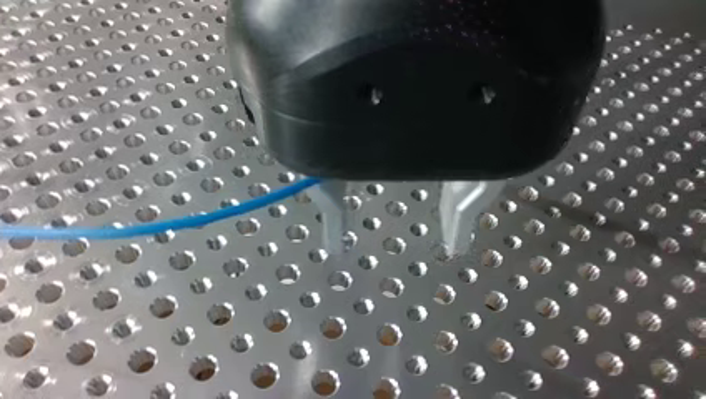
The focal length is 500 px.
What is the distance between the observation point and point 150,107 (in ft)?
0.803

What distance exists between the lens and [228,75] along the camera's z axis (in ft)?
0.873

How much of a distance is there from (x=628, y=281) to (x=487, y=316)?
0.213 feet

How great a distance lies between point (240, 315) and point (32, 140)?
13.0cm

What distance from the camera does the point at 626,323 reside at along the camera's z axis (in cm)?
19.4

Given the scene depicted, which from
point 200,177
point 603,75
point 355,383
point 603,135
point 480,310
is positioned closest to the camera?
point 355,383

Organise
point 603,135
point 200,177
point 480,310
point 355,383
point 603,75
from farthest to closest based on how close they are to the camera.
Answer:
point 603,75 > point 603,135 > point 200,177 > point 480,310 > point 355,383

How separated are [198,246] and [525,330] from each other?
0.128 meters

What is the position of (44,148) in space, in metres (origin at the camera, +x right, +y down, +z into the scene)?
(-0.136, -0.027, 0.221)

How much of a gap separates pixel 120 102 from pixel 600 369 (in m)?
0.236

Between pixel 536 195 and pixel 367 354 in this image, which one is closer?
pixel 367 354

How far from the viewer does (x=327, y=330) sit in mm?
185

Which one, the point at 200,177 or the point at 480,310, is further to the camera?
the point at 200,177

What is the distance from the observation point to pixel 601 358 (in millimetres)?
183

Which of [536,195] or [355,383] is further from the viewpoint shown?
[536,195]

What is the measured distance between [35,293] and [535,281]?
7.27 inches

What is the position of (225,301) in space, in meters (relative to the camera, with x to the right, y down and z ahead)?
(-0.047, 0.033, 0.183)

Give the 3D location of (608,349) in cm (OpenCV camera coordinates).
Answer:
(9.2, 5.1, 18.6)

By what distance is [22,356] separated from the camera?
0.536ft

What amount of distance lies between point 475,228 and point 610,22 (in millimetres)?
222

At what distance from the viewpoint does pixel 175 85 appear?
25.7 centimetres

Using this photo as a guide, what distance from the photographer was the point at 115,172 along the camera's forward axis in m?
0.218

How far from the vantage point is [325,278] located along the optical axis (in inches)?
7.59
